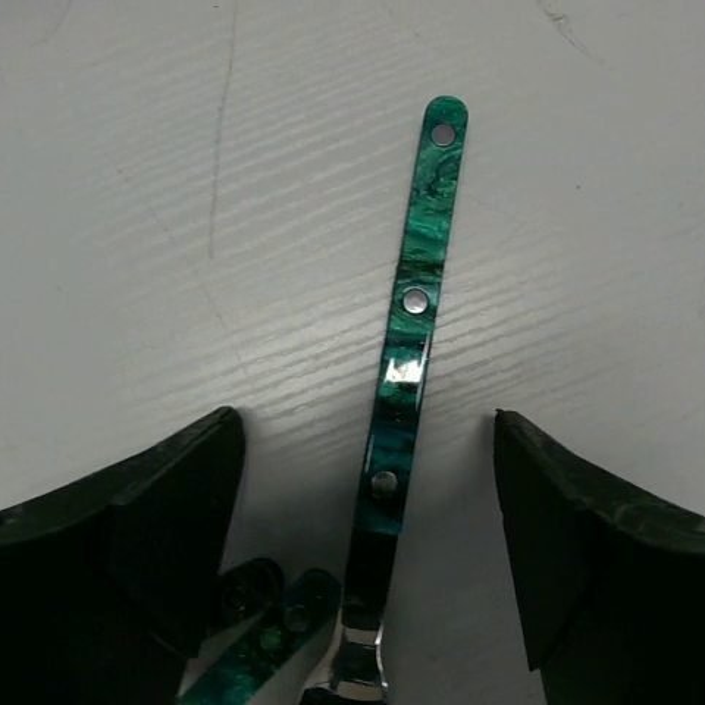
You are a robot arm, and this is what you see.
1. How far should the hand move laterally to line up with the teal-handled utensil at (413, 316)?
Right by 0.012m.
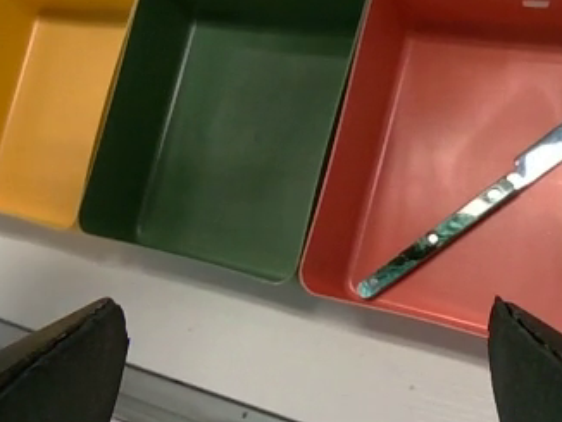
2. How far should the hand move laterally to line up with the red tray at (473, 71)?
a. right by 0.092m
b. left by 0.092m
a
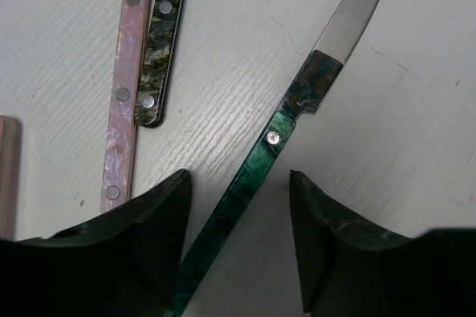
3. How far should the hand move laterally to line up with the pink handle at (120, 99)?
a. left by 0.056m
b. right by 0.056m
a
